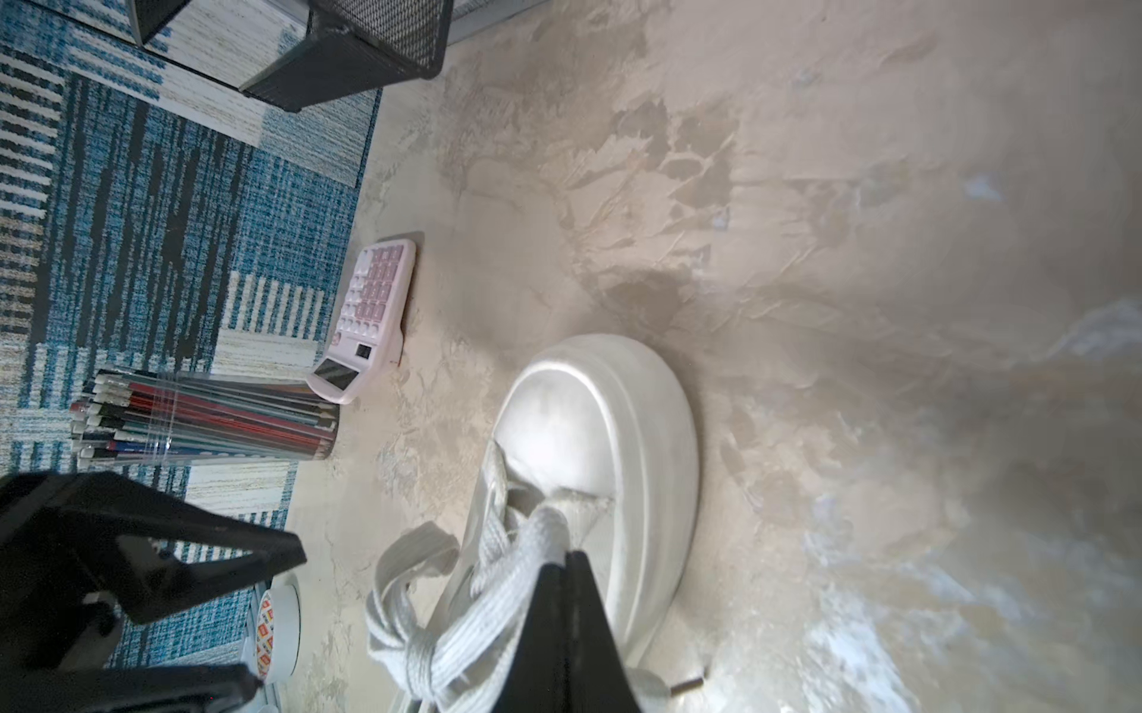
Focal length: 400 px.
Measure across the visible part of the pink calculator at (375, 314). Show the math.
True size: about 14.1 cm
Edge pixels: (338, 403), (408, 239)
Apparent size = sqrt((408 - 338)^2 + (403 - 239)^2) = 178 px
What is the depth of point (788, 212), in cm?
14.9
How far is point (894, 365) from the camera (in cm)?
12.2
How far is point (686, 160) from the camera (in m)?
0.181
